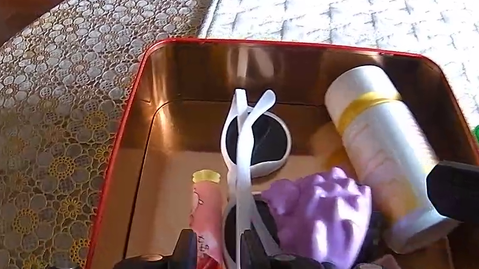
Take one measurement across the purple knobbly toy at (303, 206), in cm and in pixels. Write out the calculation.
Actual size ~ 5.2 cm
Edge pixels: (263, 191), (367, 231)
Size in pixels = sqrt((367 - 263)**2 + (231 - 191)**2) = 111 px
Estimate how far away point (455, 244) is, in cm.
18.5
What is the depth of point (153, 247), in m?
0.207
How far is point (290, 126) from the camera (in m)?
0.252
